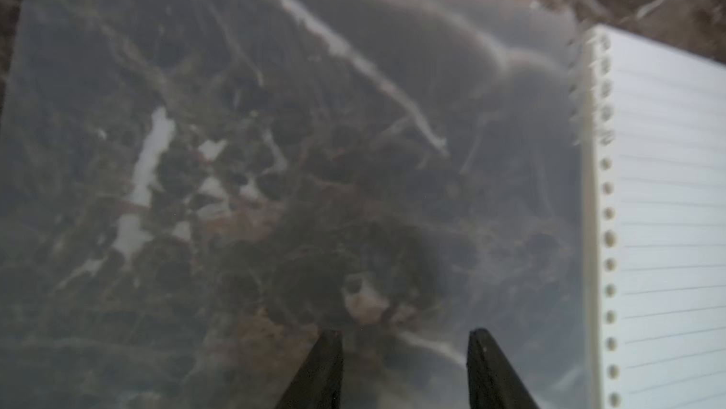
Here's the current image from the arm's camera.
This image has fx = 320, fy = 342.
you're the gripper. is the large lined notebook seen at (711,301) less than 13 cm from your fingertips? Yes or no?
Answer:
No
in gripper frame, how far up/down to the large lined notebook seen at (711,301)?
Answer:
3.7 cm down
